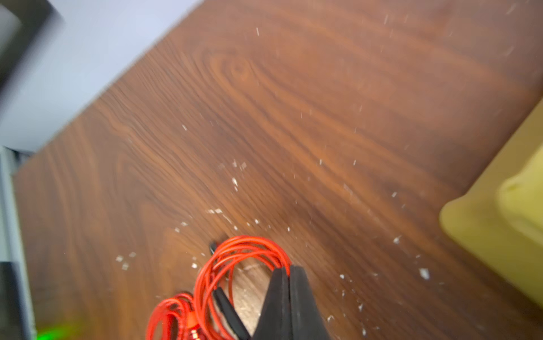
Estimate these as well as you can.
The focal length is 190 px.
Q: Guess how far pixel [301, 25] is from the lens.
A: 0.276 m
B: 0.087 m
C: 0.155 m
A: A: 0.276 m
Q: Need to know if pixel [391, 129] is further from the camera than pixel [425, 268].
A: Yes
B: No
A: A: Yes
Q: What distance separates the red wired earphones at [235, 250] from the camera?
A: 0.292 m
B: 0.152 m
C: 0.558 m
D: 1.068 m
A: B: 0.152 m
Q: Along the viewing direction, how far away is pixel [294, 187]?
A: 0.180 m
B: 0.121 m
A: A: 0.180 m
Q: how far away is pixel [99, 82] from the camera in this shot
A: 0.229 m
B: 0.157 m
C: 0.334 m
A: C: 0.334 m
